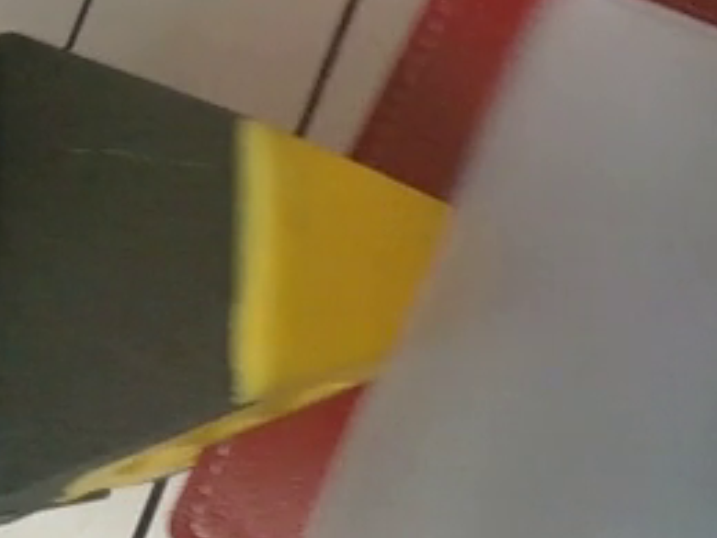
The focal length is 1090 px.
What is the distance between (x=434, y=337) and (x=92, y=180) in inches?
1.83

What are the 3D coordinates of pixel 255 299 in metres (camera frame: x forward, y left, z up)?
(0.135, 0.012, -0.004)

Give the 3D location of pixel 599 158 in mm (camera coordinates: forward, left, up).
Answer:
(142, -32, 15)

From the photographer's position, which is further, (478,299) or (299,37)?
(299,37)

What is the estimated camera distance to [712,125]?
0.139 m

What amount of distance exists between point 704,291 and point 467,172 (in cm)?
3.7

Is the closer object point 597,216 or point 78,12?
point 597,216

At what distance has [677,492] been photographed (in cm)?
13.5

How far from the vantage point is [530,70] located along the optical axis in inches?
5.78

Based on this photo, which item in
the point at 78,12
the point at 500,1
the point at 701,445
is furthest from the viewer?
the point at 78,12

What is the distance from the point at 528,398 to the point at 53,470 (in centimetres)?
5.8

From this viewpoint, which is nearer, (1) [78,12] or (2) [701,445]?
(2) [701,445]

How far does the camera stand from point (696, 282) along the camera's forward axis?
5.38 inches

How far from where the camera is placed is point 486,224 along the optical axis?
14.4cm

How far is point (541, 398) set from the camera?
0.457ft

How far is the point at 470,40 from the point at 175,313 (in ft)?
0.193

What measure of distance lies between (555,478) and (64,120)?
7.6 centimetres

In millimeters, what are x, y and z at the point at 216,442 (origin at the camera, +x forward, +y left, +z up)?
(159, 19, -24)

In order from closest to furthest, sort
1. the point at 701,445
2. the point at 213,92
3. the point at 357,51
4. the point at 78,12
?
the point at 701,445, the point at 357,51, the point at 213,92, the point at 78,12

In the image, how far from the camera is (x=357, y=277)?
14.1cm

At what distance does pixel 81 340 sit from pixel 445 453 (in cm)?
4.7

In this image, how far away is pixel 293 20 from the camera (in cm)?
24.8

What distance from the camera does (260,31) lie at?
0.255 m
